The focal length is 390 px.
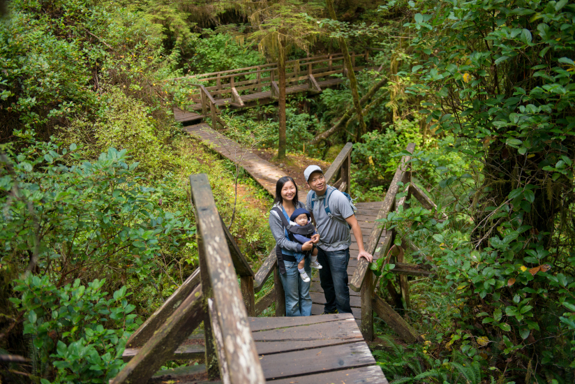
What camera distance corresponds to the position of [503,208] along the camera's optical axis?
2.92m

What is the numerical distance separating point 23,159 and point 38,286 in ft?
3.15

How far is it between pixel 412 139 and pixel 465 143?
8.70 m

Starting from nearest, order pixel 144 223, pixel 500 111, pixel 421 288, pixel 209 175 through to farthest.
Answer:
1. pixel 500 111
2. pixel 144 223
3. pixel 421 288
4. pixel 209 175

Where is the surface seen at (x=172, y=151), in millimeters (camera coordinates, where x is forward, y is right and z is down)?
(9367, -2802, -973)

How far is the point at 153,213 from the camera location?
3617 millimetres

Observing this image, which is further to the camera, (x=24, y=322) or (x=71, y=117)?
(x=71, y=117)

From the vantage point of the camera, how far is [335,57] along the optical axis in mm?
21094

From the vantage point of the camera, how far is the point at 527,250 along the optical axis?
9.09 ft

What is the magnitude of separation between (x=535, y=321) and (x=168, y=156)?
23.5 ft

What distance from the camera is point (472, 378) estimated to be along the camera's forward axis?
10.8 feet

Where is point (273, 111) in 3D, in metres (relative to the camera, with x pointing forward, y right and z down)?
(18.45, -0.65, -3.85)

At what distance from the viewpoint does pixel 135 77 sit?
9289 millimetres

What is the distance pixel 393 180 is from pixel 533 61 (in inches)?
114

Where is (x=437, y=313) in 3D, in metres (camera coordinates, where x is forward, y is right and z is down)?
(4.28, 1.66, 1.34)

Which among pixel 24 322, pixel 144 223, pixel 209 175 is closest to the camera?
pixel 24 322

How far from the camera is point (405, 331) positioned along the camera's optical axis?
4.41 m

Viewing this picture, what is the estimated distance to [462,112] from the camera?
304cm

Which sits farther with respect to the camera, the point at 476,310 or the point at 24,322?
the point at 476,310

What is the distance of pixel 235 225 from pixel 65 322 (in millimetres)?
5877

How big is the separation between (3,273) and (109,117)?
587cm

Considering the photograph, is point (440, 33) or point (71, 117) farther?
point (71, 117)

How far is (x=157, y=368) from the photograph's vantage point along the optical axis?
1.89 meters
